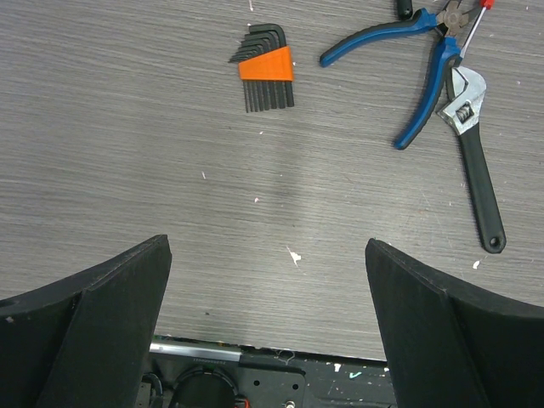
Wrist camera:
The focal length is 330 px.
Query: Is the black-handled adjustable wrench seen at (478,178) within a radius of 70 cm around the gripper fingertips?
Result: yep
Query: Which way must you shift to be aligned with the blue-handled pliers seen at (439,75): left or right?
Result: right
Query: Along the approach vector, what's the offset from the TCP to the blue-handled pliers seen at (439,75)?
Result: 21.0 cm
